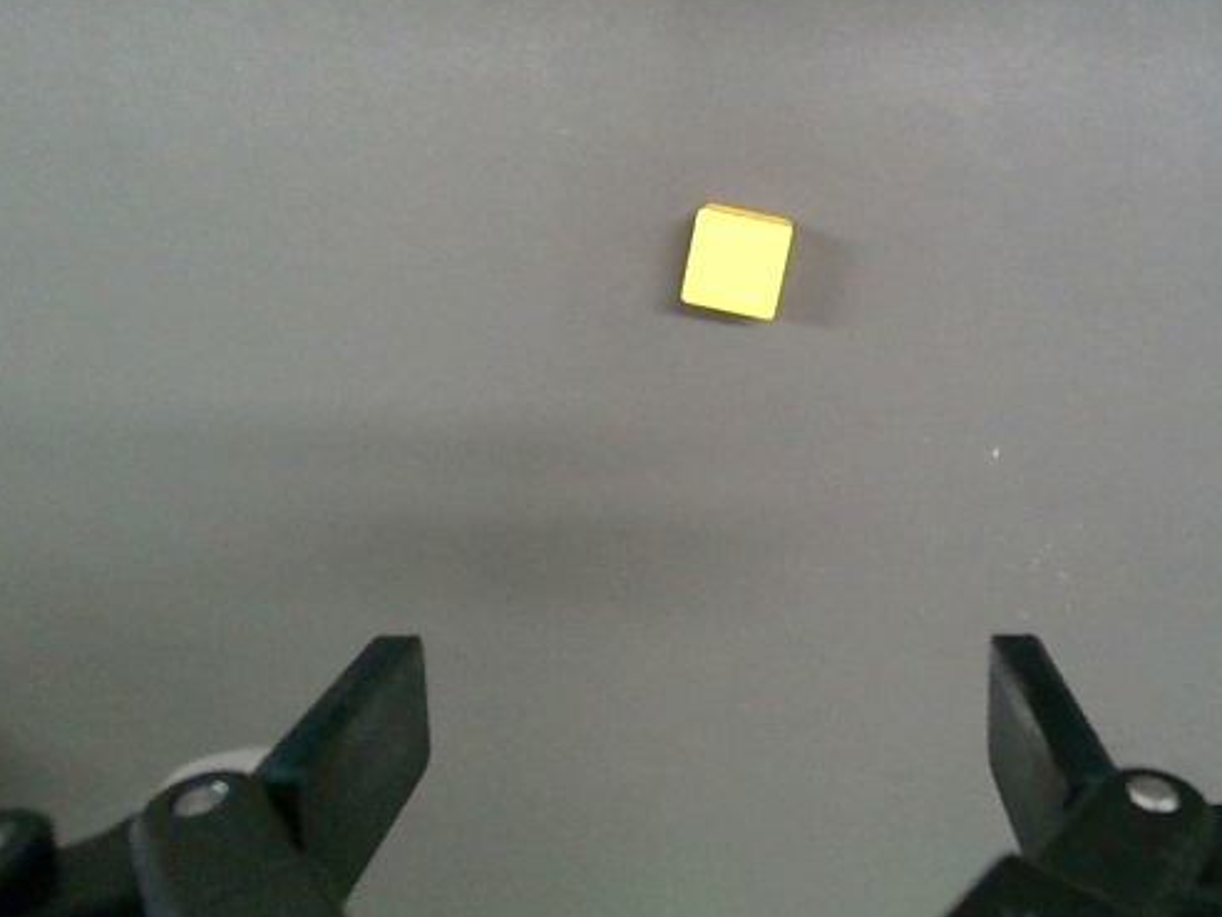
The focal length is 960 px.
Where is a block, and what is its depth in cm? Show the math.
Location: (738, 264)
Endpoints: (726, 315), (747, 211)
Size in the image = √((747 - 726)² + (315 - 211)²) = 106 px
Actual size ≈ 5.6 cm
Distance = focal length × actual size / size in the image = 960 × 5.6 / 106 = 50.7 cm
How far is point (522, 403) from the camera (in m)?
0.568
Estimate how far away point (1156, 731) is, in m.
0.594
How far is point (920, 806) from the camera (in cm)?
60.7
